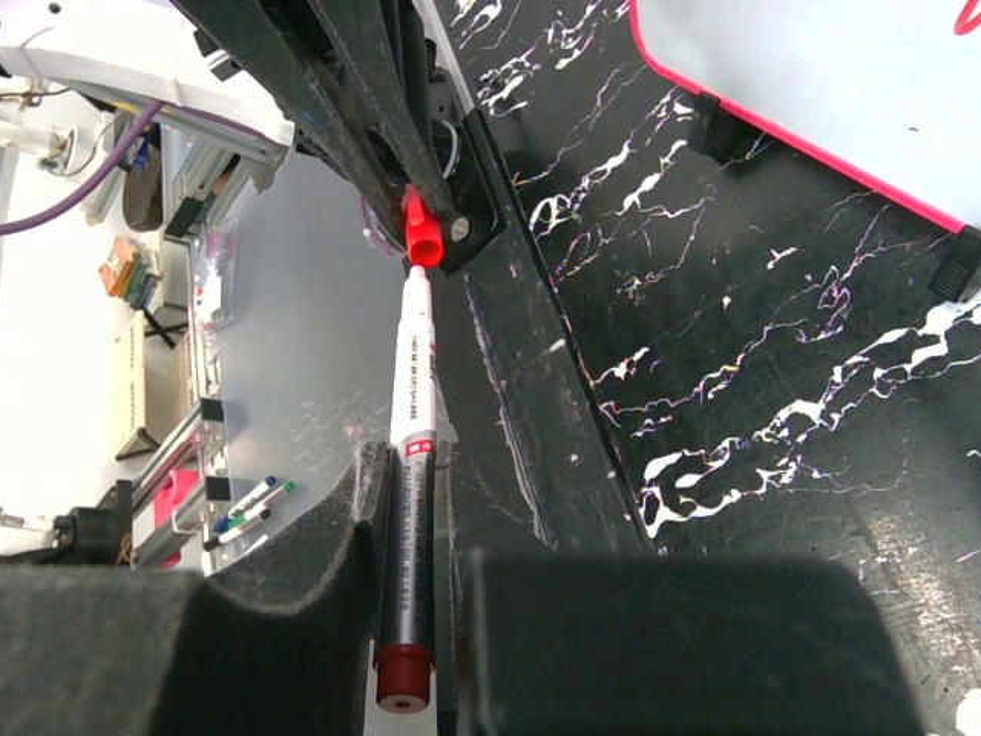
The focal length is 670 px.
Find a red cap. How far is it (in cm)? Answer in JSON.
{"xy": [423, 238], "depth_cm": 20.3}
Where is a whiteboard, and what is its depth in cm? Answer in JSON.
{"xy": [934, 92], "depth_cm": 24.4}
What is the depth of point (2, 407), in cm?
254.7
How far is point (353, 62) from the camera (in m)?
0.184
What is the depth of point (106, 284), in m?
2.694
